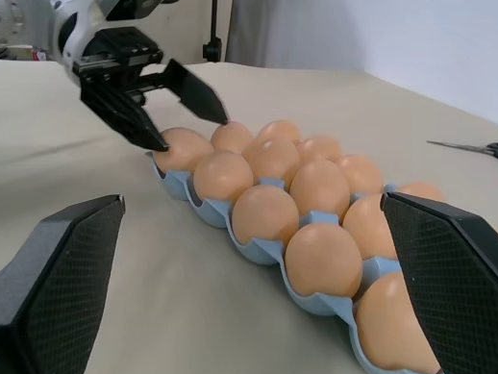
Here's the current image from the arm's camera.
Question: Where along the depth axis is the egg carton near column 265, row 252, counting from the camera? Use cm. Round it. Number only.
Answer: 21

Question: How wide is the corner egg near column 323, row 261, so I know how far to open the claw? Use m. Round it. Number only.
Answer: 0.04

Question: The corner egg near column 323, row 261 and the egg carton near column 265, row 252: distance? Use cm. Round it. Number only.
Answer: 4

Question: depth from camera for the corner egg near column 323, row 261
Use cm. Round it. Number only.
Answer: 19

